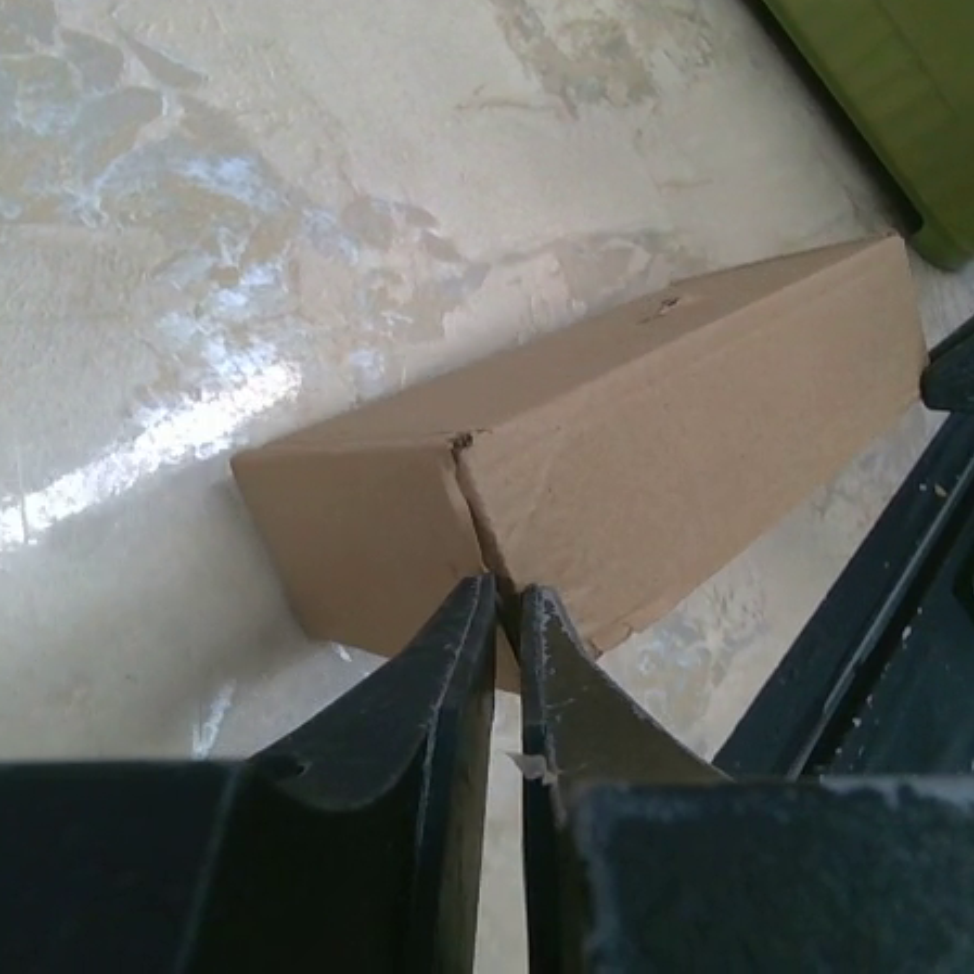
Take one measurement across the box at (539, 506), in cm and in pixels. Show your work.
Physical span ≈ 19.3 cm
Edge pixels: (291, 603), (922, 357)
Span in the image = √((922 − 291)² + (603 − 357)²) = 677 px
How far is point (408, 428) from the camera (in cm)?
17.2
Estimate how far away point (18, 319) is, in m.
0.201
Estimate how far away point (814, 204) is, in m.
0.426
